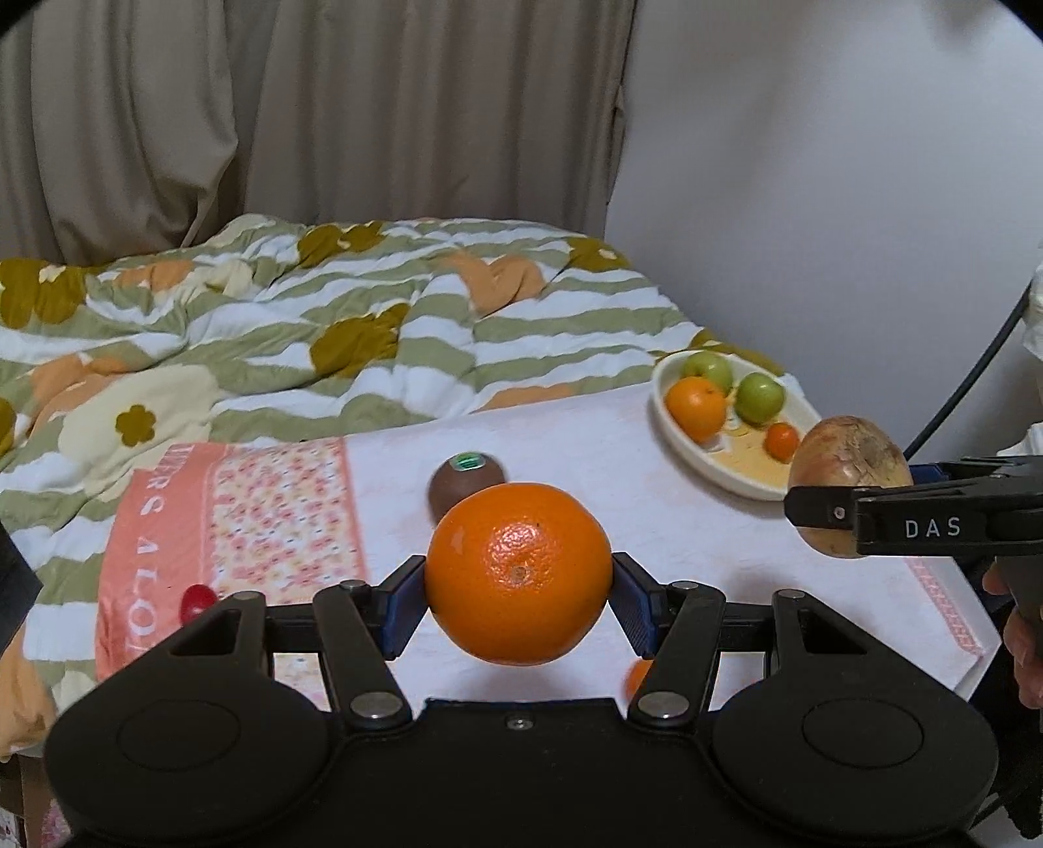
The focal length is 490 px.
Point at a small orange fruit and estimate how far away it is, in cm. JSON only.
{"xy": [519, 563], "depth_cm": 12.5}
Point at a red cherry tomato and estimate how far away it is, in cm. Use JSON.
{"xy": [197, 599], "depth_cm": 23.5}
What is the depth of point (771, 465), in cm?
42.3
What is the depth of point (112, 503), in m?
0.486
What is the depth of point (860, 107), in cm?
57.1
